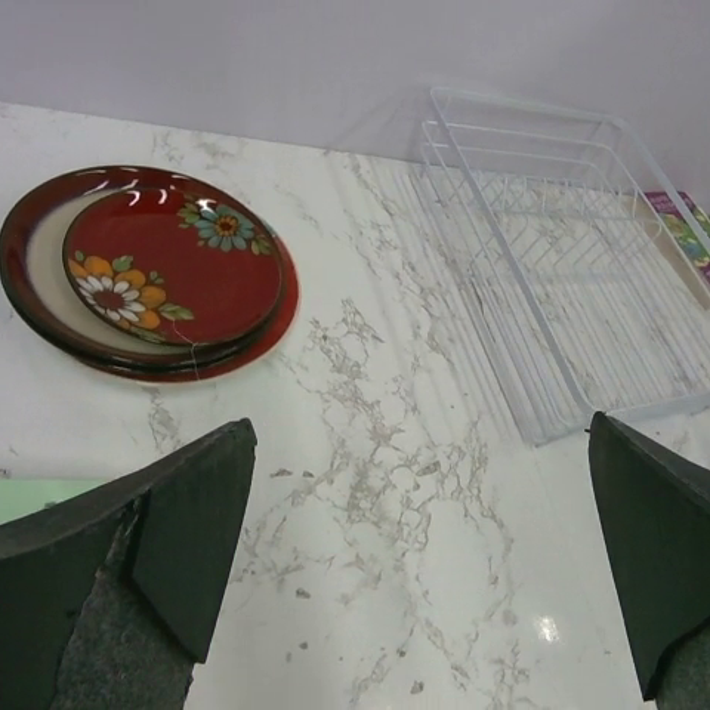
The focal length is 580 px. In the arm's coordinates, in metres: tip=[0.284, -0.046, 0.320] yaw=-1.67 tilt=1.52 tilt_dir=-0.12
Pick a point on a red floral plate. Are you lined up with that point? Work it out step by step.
Red floral plate: at (173, 265)
Where the gripper would land if it went straight down: (262, 647)
Error right in the image: about -0.119 m
Error up in the image: about 0.259 m
Image right, in the arm's axes = (cos(yaw), sin(yaw)) = (cos(-1.67), sin(-1.67)) = (-0.099, -0.995)
Image up, in the arm's axes = (-sin(yaw), cos(yaw)) = (0.995, -0.099)
Move = error right * image right + error up * image up = -0.119 * (-0.099, -0.995) + 0.259 * (0.995, -0.099) = (0.269, 0.093) m
Goal = tip + move = (0.284, -0.046) + (0.269, 0.093) = (0.553, 0.047) m
Length of the move = sqrt(0.269^2 + 0.093^2) = 0.285 m
Lined up (within 0.02 m)? 0.285 >= 0.02, so no
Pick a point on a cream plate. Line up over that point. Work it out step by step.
Cream plate: at (42, 255)
Where the gripper would land if it went straight down: (262, 647)
Error right in the image: about -0.205 m
Error up in the image: about 0.237 m
Image right, in the arm's axes = (cos(yaw), sin(yaw)) = (cos(-1.67), sin(-1.67)) = (-0.099, -0.995)
Image up, in the arm's axes = (-sin(yaw), cos(yaw)) = (0.995, -0.099)
Move = error right * image right + error up * image up = -0.205 * (-0.099, -0.995) + 0.237 * (0.995, -0.099) = (0.256, 0.181) m
Goal = tip + move = (0.284, -0.046) + (0.256, 0.181) = (0.540, 0.135) m
Length of the move = sqrt(0.256^2 + 0.181^2) = 0.314 m
Lined up already (within 0.02 m)? 0.314 >= 0.02, so no
